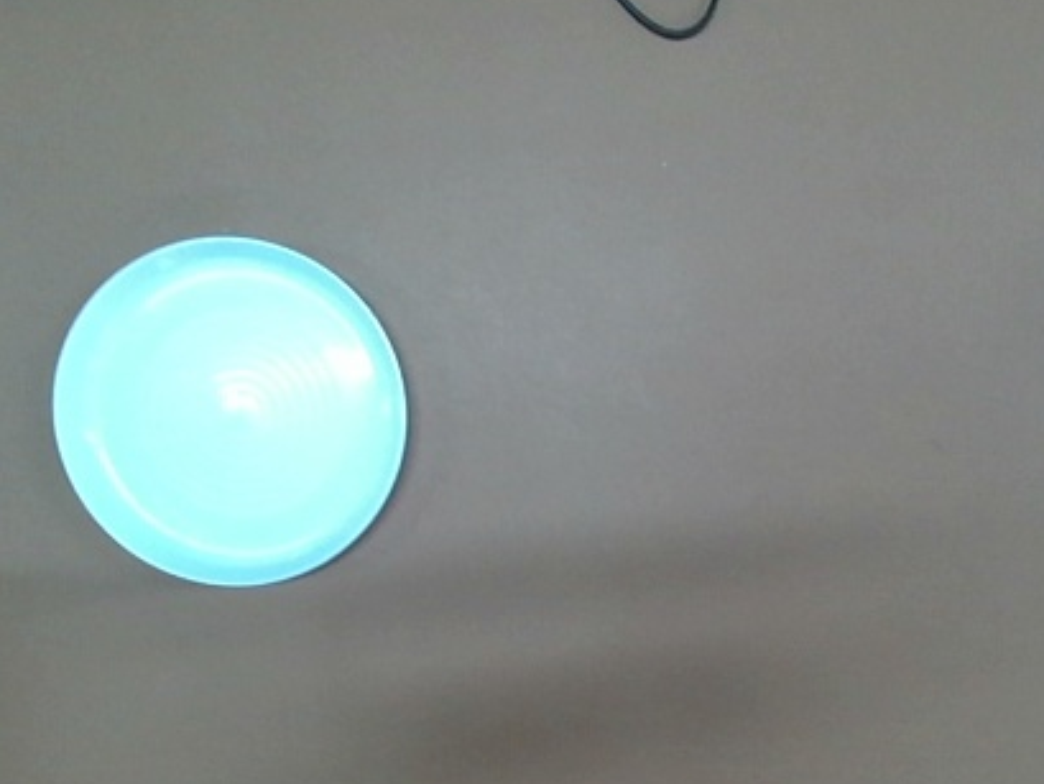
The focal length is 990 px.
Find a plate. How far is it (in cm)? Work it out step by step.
Location: (225, 379)
Edges: (54, 412), (404, 412)
Size in pixels = 404 - 54 = 350 px
True size ≈ 18.6 cm
Distance from the camera = focal length · true size / size in pixels = 990 · 18.6 / 350 = 52.6 cm
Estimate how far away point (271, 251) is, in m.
0.522
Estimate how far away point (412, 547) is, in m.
0.560
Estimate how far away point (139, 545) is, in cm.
53.9
